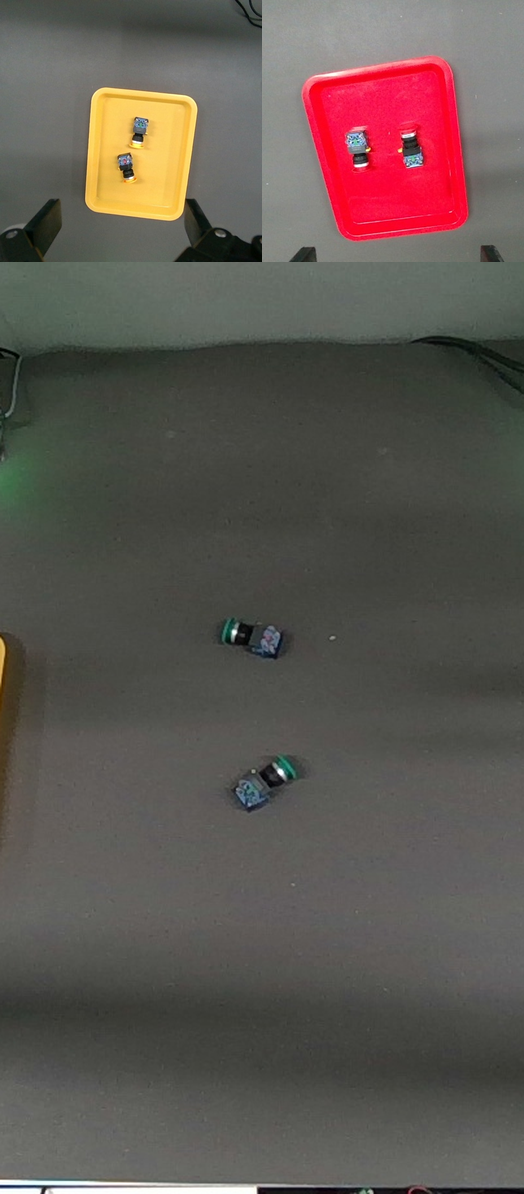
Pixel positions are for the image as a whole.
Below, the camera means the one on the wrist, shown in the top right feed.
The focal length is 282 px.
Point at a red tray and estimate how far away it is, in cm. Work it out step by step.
Pixel: (394, 199)
Opposite edges: (374, 65), (399, 236)
Size in pixels = √((399 − 374)² + (236 − 65)²) = 173 px
Real size ≈ 33.5 cm
Depth = focal length × real size / size in pixels = 282 × 33.5 / 173 = 54.6 cm
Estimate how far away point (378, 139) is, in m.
0.538
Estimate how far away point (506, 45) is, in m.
0.483
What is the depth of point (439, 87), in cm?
50.1
